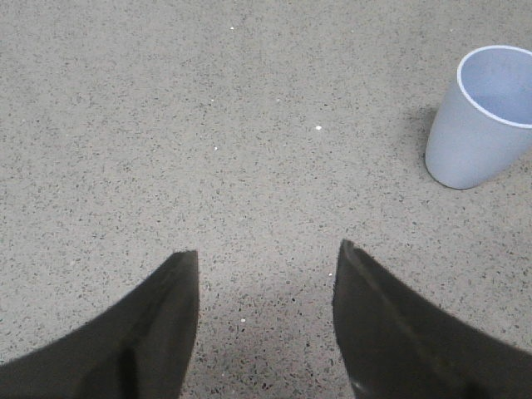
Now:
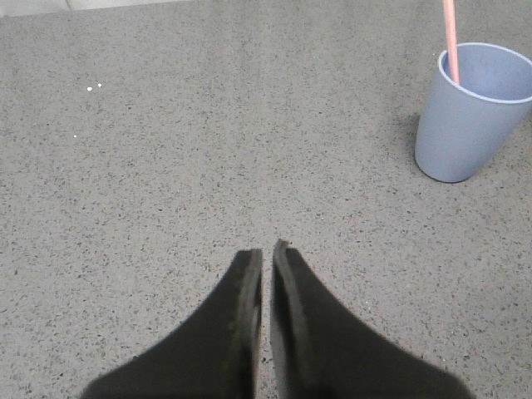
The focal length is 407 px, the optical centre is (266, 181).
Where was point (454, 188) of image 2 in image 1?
[463, 195]
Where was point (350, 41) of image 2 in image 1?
[360, 14]
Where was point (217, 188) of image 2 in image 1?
[216, 196]
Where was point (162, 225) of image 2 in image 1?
[161, 239]
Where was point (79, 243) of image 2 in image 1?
[78, 260]
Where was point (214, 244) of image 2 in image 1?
[215, 260]
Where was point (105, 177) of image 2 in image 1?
[100, 183]
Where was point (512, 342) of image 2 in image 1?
hidden
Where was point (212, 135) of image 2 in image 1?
[211, 133]
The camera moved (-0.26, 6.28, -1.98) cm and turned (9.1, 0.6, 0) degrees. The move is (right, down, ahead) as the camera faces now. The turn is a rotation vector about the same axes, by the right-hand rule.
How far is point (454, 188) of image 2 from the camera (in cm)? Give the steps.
Match in image 1: (463, 195)
Lens distortion: small
With the camera's turn undone = (463, 195) rotated by (-9.1, -0.6, 0) degrees = (461, 260)
Parallax in y = 260 - 188 = 72 px
Pixels from centre = 260 - 181 = 79 px
Depth = (focal length × move down - pixels from centre × move ahead) / parallax = (407 × 6.28 - 79 × (-1.98)) / 72 = (2555.96 - (-156.42)) / 72 = 2712.38 / 72 = 37.7 cm
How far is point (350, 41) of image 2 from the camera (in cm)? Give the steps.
Match in image 1: (360, 14)
Lens distortion: small
With the camera's turn undone = (360, 14) rotated by (-9.1, -0.6, 0) degrees = (351, 86)
Parallax in y = 86 - 41 = 45 px
Pixels from centre = 86 - 181 = -95 px
Depth = (focal length × move down - pixels from centre × move ahead) / parallax = (407 × 6.28 - (-95) × (-1.98)) / 45 = (2555.96 - 188.1) / 45 = 2367.86 / 45 = 52.6 cm
